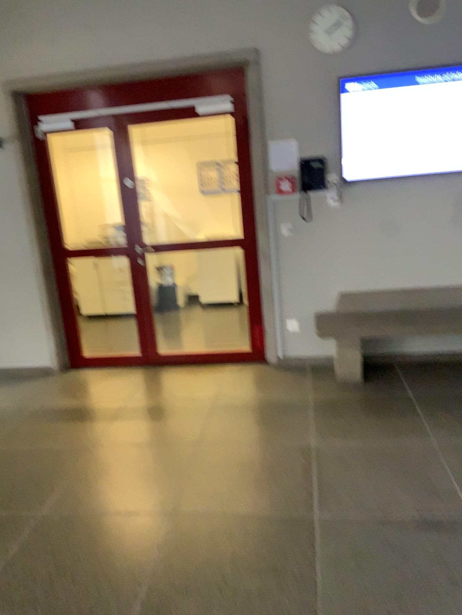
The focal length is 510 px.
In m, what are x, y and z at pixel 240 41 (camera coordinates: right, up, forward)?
(0.08, 1.93, 3.82)

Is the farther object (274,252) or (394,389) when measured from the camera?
(274,252)

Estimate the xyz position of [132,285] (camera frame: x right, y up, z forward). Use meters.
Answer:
(-0.85, 0.13, 4.48)

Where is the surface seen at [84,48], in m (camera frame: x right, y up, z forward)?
(-1.13, 1.97, 3.99)

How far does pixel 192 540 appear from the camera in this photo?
7.53ft

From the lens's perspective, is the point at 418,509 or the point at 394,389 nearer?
the point at 418,509

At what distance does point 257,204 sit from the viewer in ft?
13.5

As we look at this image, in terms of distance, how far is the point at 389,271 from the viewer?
159 inches

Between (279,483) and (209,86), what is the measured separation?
2938 millimetres

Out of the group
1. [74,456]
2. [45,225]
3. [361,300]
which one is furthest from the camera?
[45,225]

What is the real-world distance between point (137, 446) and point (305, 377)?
155 cm

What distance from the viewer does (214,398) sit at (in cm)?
381

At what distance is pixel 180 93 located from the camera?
4.00m

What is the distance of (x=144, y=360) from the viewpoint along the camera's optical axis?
455cm

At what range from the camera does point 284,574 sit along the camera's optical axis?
206 centimetres

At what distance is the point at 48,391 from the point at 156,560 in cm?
238

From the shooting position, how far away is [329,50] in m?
3.74

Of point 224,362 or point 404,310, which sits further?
point 224,362

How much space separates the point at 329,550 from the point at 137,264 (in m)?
2.90

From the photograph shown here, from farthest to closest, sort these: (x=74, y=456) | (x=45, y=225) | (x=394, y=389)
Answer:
(x=45, y=225), (x=394, y=389), (x=74, y=456)

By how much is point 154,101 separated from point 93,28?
27.3 inches

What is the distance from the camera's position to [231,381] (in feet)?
13.6

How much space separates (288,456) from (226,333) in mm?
1858
